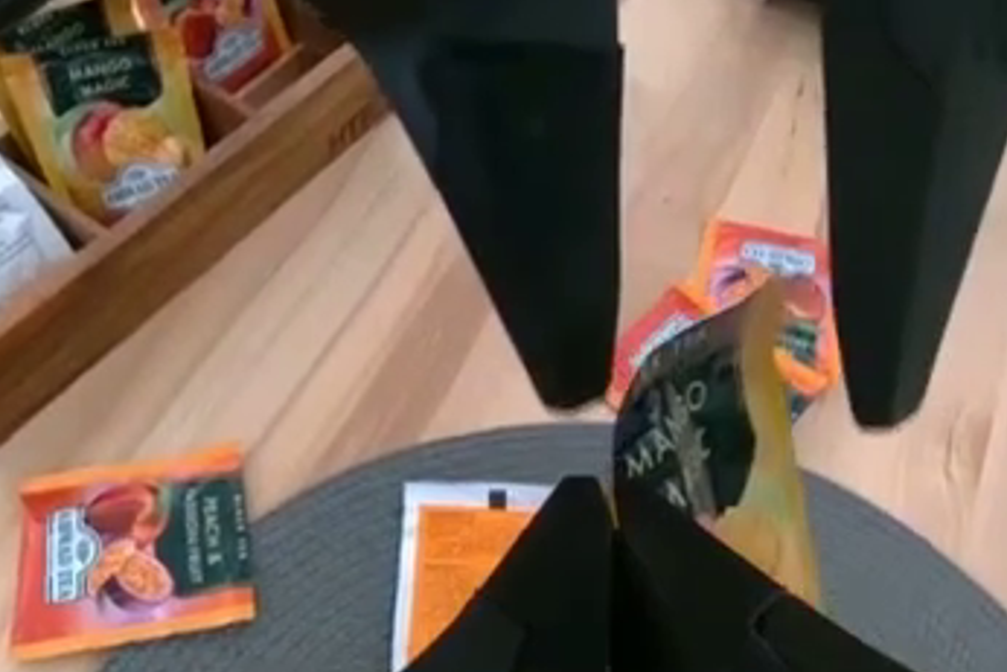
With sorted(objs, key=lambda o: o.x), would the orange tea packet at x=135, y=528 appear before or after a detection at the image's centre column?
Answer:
before
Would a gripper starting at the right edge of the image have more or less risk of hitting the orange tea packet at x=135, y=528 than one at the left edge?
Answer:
less
